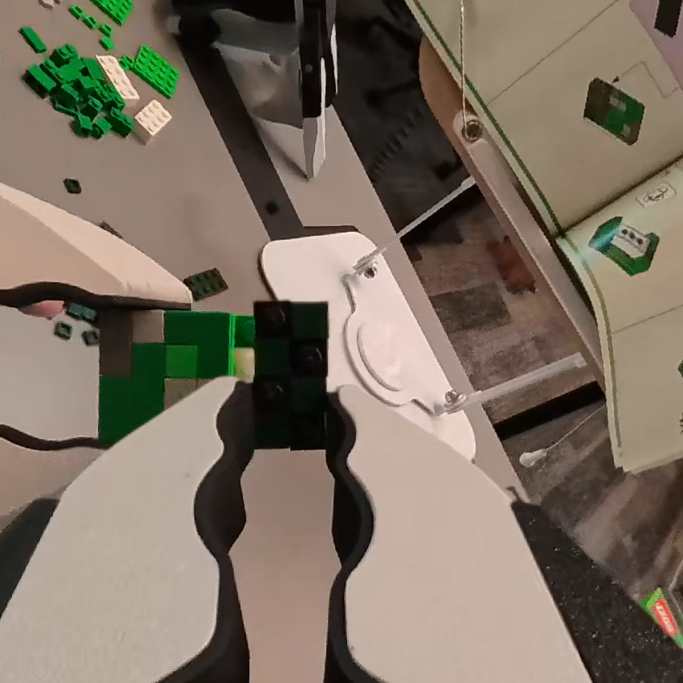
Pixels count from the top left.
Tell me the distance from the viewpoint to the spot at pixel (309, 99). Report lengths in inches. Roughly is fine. Estimated at 21 in.
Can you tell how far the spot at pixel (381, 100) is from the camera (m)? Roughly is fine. It's roughly 2.55 m from the lens.
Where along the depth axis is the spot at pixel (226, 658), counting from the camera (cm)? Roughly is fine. Close to 7 cm.
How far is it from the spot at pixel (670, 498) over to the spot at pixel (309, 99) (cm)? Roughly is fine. approx 300 cm
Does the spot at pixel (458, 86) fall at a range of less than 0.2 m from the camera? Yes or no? no
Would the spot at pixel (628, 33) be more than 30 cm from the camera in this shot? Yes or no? yes
